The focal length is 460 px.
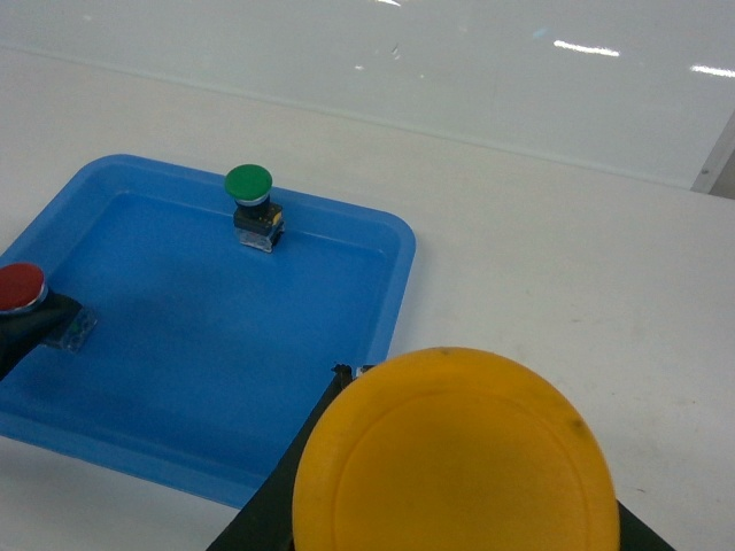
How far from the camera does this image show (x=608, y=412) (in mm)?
357

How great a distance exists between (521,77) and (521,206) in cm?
14.1

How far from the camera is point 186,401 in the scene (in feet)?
1.12

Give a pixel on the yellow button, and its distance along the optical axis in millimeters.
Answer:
[454,454], 63 millimeters

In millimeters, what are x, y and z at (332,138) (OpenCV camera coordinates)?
(-49, -168, 520)

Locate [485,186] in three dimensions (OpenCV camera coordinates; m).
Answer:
(0.115, -0.106, 0.487)

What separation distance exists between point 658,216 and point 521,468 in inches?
19.92

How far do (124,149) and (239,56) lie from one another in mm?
173

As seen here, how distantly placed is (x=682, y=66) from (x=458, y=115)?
22.3cm

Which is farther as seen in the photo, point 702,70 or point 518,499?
point 702,70

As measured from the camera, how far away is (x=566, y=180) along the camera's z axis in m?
0.50

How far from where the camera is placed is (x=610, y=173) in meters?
0.51

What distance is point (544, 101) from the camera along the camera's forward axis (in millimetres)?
497

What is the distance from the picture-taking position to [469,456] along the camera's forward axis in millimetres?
63

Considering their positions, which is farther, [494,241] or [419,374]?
[494,241]

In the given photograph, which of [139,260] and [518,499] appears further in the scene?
[139,260]

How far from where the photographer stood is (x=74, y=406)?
335 millimetres

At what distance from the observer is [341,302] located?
394 millimetres
